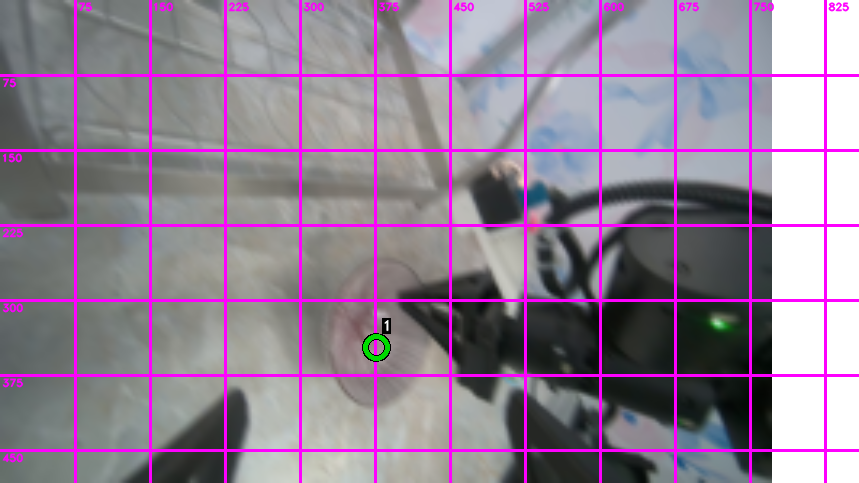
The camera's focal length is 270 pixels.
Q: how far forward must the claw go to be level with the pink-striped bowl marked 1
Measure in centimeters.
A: 13.7 centimeters
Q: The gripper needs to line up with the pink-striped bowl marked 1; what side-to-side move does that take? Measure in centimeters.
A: 0.1 centimeters left
